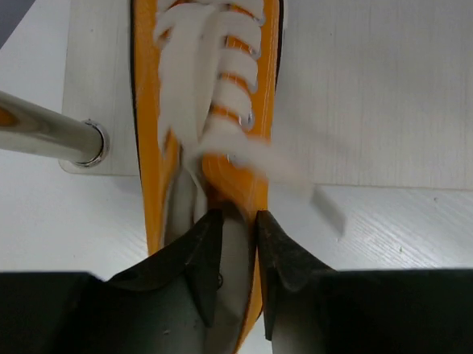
Viewing this photo on a small screen that starts at the top and scrolls down, which of the orange sneaker at (208, 35) or the metal leg at (25, 128) comes into view last?
=> The metal leg
After trading the spots of the metal leg at (25, 128) and the orange sneaker at (208, 35), which way would the metal leg at (25, 128) have moved in the picture, left or right?
=> Right
Reading the photo as a north-up map, which of the metal leg at (25, 128) or the orange sneaker at (208, 35) would you reach first when walking in from its southern edge?
=> The metal leg
If a robot asked for the item further right, in the camera's view, chose wrongly, which did it take, the orange sneaker at (208, 35) or the metal leg at (25, 128)?
=> The metal leg
